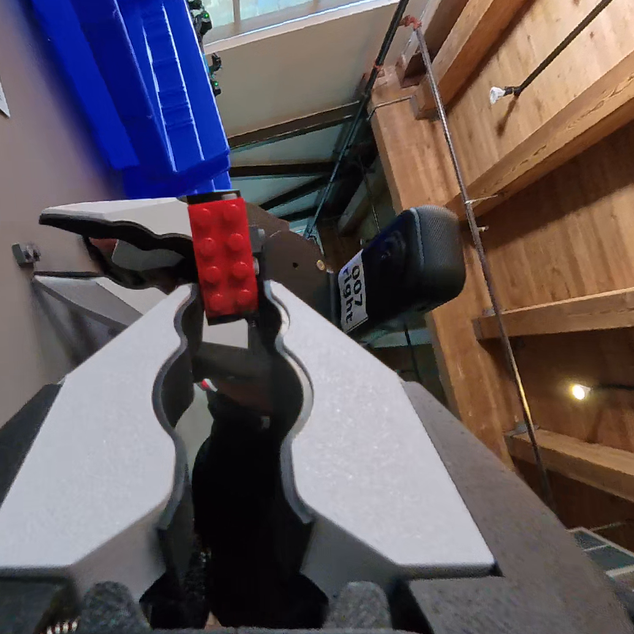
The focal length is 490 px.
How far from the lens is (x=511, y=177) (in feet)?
13.788

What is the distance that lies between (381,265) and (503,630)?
202 mm

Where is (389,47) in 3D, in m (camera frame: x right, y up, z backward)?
(0.592, 2.429, -4.729)

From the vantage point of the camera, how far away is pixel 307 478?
0.247ft

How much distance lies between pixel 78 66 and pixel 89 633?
1.210 feet

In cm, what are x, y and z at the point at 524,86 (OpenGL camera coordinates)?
(151.5, 175.5, -416.4)

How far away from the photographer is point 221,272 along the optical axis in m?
0.138

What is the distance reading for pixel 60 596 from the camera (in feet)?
0.182

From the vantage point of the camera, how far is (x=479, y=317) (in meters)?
5.299

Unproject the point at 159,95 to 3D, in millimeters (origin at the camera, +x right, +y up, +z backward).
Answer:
(-154, 213, -462)

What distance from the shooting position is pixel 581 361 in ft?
14.522

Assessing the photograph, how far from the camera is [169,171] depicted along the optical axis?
41.1 cm

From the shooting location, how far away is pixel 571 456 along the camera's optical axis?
431.8 cm

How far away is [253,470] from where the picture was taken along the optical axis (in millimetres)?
336
